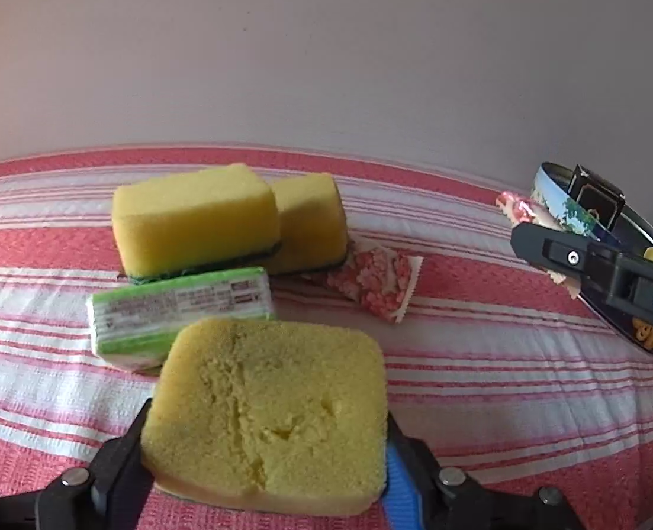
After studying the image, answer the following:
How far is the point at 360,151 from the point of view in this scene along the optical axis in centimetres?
41.7

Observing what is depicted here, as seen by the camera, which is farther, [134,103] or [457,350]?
[134,103]

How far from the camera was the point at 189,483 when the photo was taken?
73 mm

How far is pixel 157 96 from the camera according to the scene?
339mm

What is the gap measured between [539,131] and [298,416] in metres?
0.489

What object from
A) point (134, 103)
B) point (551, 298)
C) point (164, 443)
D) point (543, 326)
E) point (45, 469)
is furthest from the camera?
point (134, 103)

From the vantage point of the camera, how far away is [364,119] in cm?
39.1

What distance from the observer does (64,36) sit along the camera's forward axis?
10.33 inches

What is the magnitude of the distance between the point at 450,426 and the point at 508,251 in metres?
0.216

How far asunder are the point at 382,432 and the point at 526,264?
0.288m

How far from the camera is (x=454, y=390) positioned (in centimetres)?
18.6

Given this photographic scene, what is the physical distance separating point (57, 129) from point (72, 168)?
0.283ft

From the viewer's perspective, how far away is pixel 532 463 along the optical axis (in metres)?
0.155

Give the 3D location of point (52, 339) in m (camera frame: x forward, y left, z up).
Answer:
(0.155, 0.149, -0.038)

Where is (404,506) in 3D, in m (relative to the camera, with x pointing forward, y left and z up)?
(0.070, -0.021, -0.055)

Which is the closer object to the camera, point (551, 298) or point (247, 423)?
point (247, 423)

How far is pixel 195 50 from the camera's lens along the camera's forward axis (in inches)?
12.38

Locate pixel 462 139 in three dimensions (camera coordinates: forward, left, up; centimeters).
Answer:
(41.3, -17.2, 15.7)

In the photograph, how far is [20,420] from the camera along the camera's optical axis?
11.5 centimetres

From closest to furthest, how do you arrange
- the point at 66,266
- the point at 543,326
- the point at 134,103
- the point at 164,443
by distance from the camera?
the point at 164,443
the point at 66,266
the point at 543,326
the point at 134,103

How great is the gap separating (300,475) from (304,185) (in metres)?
0.166

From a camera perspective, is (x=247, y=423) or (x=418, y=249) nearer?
(x=247, y=423)

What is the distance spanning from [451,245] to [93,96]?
0.404 meters
